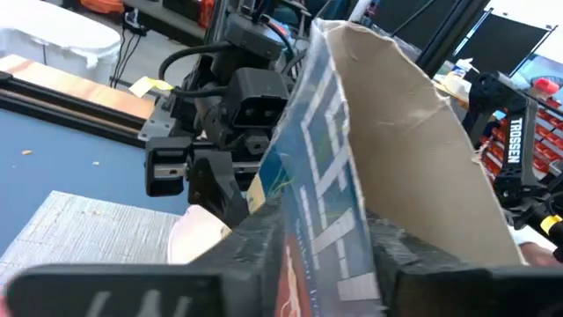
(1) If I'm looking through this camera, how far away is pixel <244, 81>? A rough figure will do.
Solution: 8 inches
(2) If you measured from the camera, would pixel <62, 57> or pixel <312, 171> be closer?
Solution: Pixel <312, 171>
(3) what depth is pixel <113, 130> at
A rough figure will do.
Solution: 21 inches
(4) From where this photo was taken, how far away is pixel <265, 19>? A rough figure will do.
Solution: 10 inches
